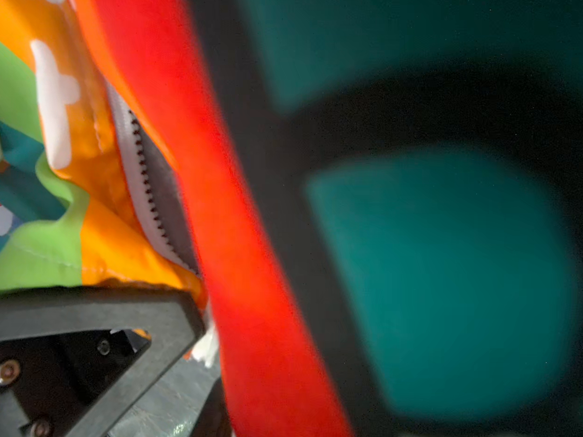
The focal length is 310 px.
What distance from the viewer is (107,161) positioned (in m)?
0.093

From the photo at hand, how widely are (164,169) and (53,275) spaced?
4.6cm

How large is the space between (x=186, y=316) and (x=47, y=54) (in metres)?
0.081

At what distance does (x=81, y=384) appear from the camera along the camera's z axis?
10.8cm

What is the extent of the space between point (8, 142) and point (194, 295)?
8.9 centimetres

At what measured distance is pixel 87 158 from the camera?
8.9 cm

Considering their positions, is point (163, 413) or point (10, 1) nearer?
point (10, 1)

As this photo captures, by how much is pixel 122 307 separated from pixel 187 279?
0.021 metres

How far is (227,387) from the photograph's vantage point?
0.250 feet

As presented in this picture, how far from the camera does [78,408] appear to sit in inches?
4.18

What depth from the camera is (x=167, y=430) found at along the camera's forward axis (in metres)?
0.176

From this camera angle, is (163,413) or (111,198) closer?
(111,198)

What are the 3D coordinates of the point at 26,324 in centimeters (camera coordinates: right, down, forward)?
(-7.9, 3.0, 8.5)

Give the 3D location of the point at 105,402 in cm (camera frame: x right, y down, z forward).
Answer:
(-6.0, 5.6, 9.6)

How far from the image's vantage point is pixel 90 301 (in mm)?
89

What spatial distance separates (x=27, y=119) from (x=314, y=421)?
121mm

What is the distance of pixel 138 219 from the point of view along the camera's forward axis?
0.100 metres

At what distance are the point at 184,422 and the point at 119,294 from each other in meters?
0.100

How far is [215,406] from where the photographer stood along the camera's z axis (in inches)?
3.01

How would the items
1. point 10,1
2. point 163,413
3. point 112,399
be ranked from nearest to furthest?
point 10,1, point 112,399, point 163,413

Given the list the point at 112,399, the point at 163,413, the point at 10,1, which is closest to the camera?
the point at 10,1

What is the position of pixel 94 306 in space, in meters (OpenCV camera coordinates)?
(-0.059, 0.025, 0.088)
